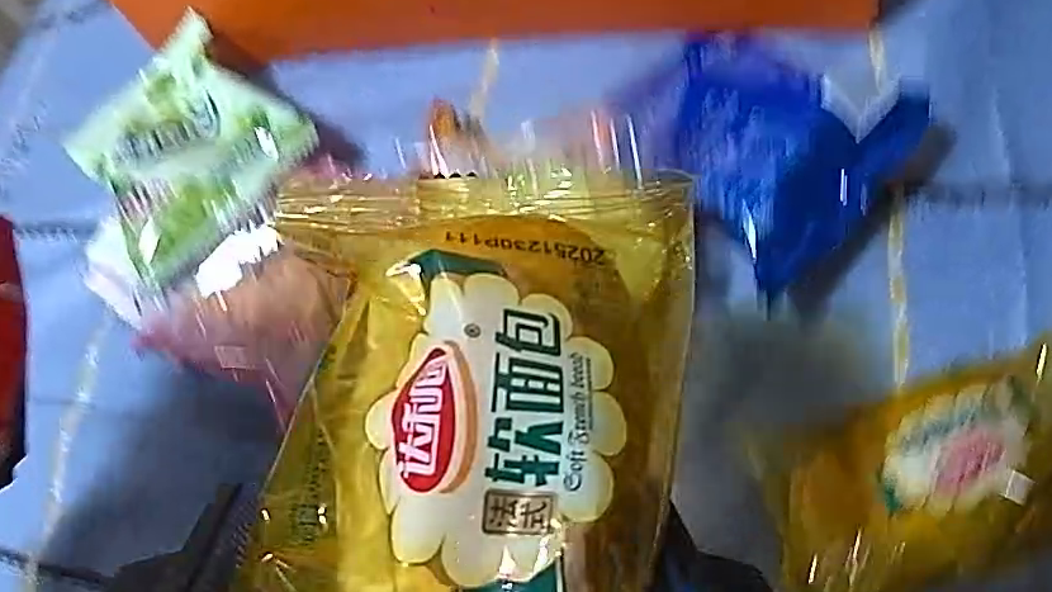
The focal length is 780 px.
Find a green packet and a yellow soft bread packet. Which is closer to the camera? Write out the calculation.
Green packet: pixel (188, 152), depth: about 29.7 cm
Yellow soft bread packet: pixel (441, 581), depth: about 8.4 cm
Compare the depths: 8.4 < 29.7
Closer: yellow soft bread packet
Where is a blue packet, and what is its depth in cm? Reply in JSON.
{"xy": [780, 164], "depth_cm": 20.3}
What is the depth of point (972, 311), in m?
0.206
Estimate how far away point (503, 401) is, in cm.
9.2
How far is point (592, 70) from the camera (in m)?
0.295
